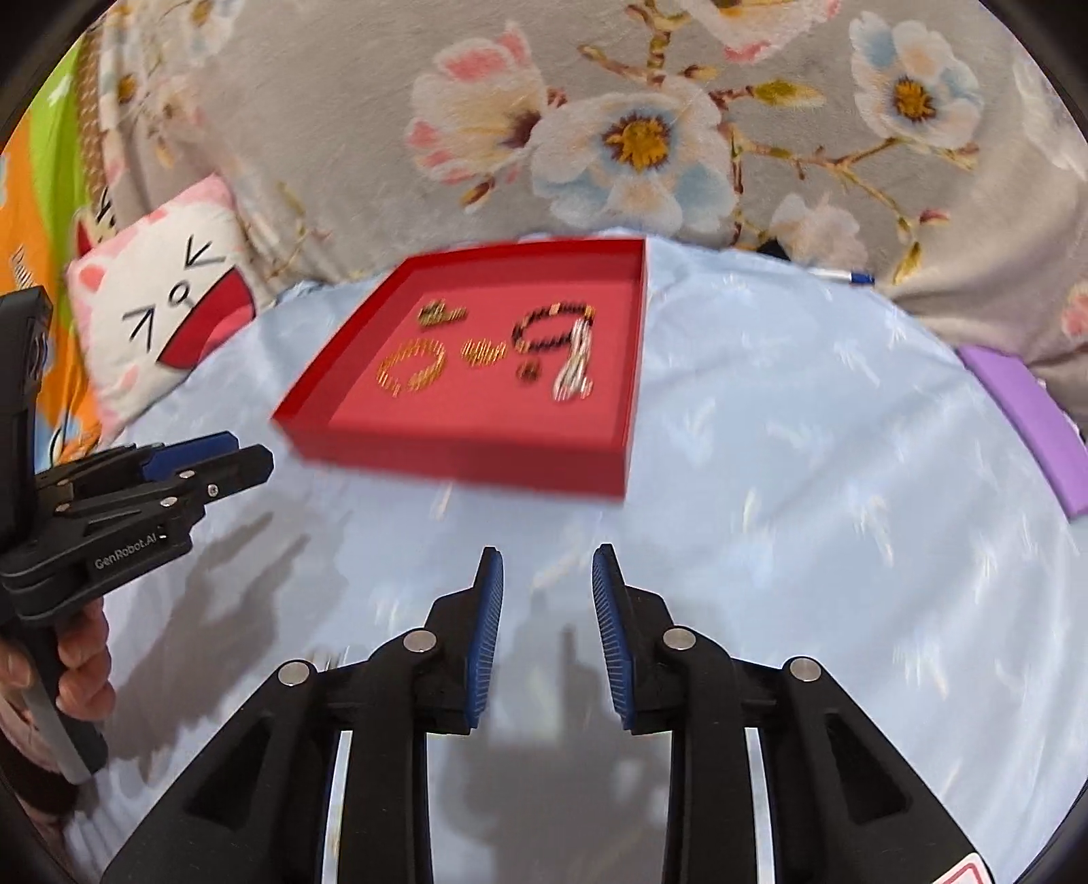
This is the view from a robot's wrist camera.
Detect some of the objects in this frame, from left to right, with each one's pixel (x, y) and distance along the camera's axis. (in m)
- gold bracelet: [423, 378]; 0.318 m
- gold hair clip: [434, 313]; 0.367 m
- red box: [477, 422]; 0.284 m
- gold hair clip: [485, 352]; 0.331 m
- dark bead bracelet: [522, 345]; 0.323 m
- small brown bead: [528, 371]; 0.303 m
- silver cord: [572, 380]; 0.282 m

